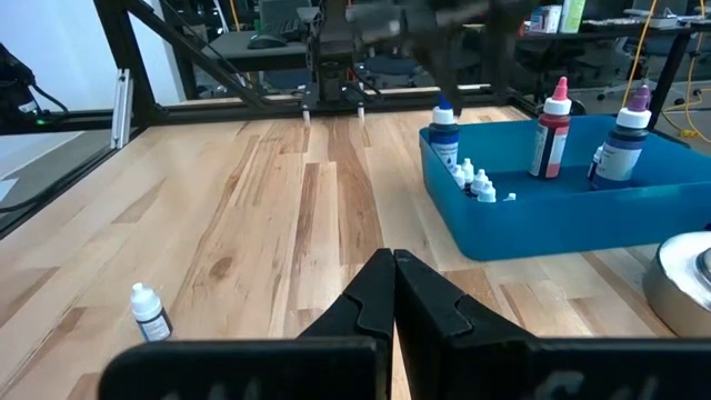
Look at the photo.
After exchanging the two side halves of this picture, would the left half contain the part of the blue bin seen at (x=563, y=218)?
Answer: yes
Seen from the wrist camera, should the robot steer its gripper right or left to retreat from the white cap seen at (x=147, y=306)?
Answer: right
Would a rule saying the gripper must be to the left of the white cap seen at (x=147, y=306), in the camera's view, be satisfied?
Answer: no
